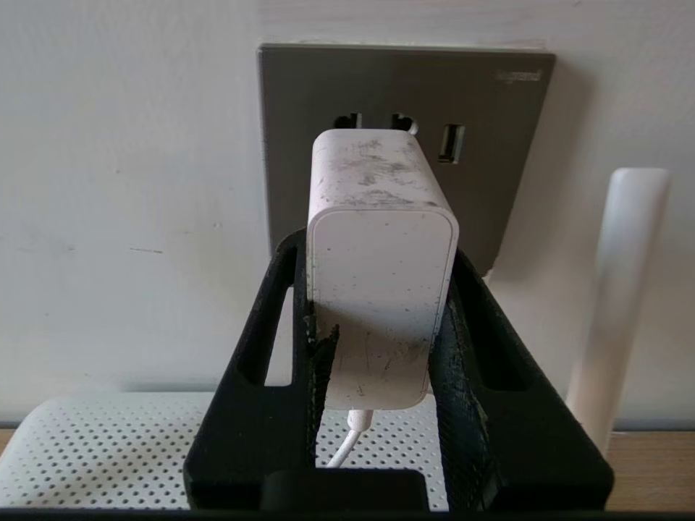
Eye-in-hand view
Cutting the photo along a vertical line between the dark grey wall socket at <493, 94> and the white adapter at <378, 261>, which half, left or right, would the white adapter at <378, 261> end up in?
left
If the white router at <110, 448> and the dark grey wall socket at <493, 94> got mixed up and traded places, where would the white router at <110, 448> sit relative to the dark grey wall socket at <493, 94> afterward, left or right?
right
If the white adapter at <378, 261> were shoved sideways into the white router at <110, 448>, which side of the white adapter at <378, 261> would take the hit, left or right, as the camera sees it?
left
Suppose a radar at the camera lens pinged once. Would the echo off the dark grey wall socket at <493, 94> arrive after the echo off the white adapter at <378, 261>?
yes
